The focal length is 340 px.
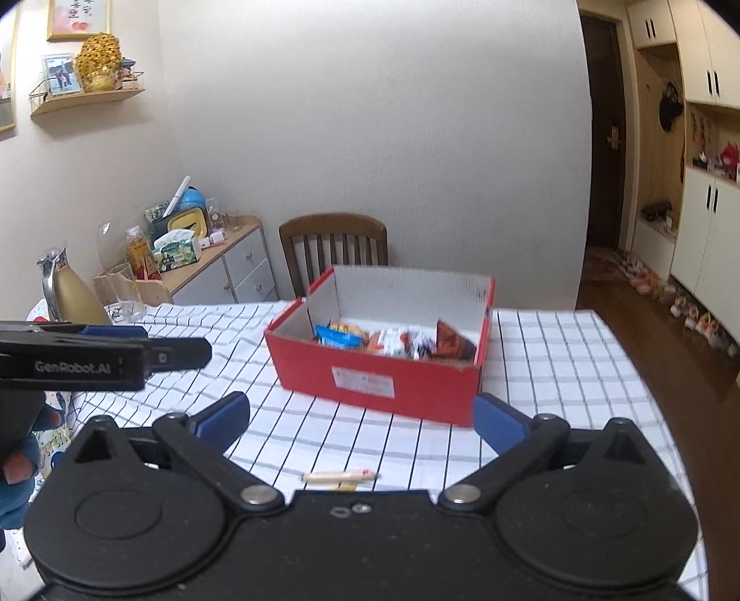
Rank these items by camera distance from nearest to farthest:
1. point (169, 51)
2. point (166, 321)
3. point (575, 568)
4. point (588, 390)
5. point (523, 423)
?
point (575, 568)
point (523, 423)
point (588, 390)
point (166, 321)
point (169, 51)

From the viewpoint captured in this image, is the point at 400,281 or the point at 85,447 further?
the point at 400,281

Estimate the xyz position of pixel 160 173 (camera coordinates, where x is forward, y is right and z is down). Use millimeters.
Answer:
(1130, -817, -571)

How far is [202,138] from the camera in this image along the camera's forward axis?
1.166m

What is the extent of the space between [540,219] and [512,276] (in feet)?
0.841

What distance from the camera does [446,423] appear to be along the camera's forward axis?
1.339ft

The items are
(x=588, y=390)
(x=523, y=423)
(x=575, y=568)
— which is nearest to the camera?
(x=575, y=568)

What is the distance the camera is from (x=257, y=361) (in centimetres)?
57.6

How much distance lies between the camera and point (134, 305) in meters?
0.788

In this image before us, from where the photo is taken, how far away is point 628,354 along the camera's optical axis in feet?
4.869

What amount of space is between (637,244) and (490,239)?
2136 mm

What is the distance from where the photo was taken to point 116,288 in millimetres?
775

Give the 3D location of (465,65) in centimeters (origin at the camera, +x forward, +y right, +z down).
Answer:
(88.9, 34.3, -83.3)

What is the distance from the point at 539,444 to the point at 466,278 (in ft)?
1.551

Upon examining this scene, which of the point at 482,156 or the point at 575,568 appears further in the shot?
the point at 482,156

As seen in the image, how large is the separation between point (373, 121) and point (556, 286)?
953mm

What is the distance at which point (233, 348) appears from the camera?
1.979 ft

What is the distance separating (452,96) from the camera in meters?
0.961

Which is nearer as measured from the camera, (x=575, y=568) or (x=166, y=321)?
(x=575, y=568)

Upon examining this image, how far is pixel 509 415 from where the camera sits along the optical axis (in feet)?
0.323

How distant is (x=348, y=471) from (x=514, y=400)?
0.239 meters

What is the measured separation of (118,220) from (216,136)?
0.546 m

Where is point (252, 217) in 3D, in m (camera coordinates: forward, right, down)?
(1.316, -0.451, -0.398)
